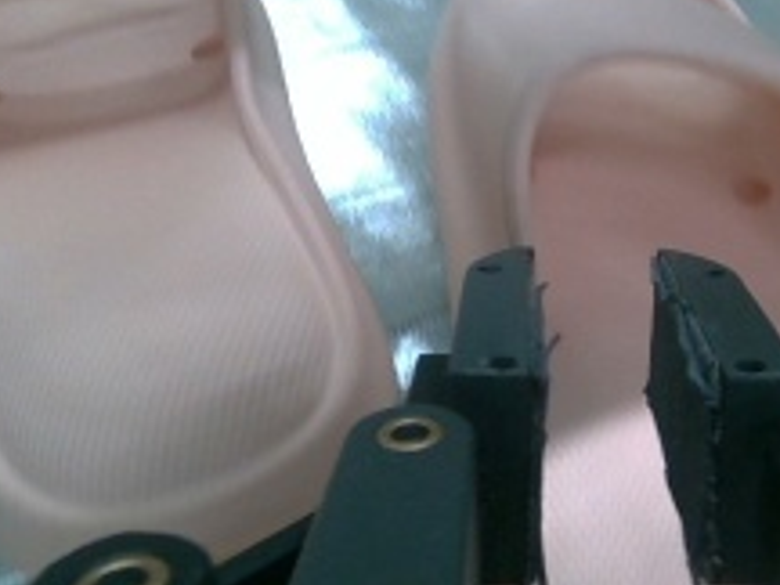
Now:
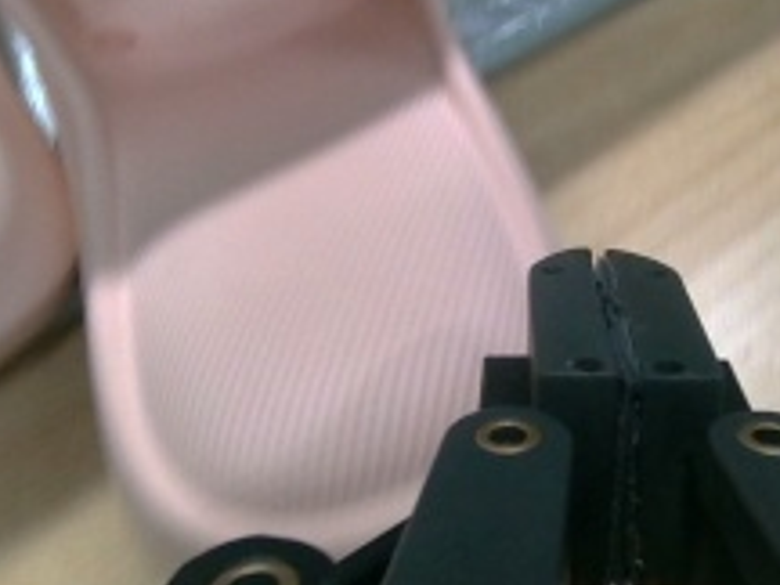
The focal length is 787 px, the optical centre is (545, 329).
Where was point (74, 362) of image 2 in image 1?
hidden
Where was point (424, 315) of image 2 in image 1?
hidden
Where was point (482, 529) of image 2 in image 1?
on the gripper
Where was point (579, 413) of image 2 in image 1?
on the gripper
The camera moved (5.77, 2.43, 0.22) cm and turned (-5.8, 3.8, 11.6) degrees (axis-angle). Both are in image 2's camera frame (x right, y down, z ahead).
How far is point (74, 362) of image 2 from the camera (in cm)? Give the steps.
Match in image 1: hidden, so can't triangulate
Estimated depth: about 17.9 cm
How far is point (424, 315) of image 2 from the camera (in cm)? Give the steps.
Match in image 1: hidden, so can't triangulate
Estimated depth: about 15.3 cm
